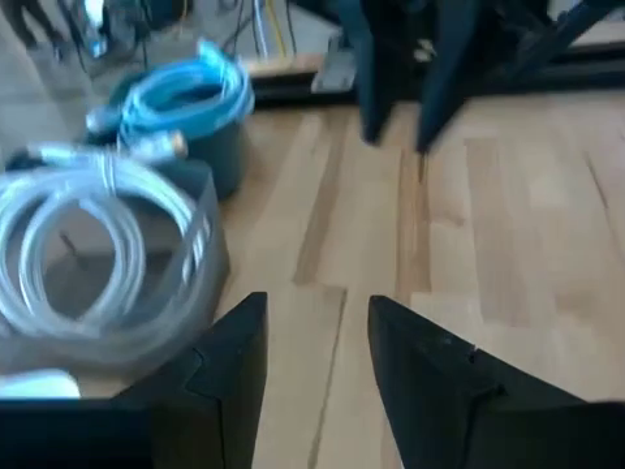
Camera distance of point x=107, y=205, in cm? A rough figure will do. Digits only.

31

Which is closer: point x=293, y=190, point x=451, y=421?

point x=451, y=421

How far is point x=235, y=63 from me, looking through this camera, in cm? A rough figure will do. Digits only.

44

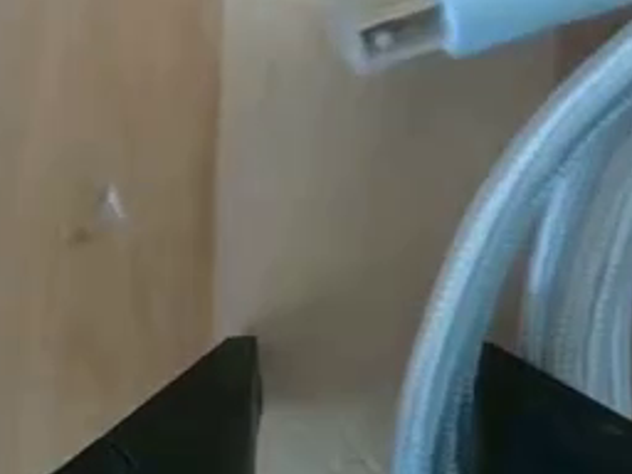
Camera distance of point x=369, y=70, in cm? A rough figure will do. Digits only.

10

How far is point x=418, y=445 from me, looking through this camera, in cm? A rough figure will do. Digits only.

10

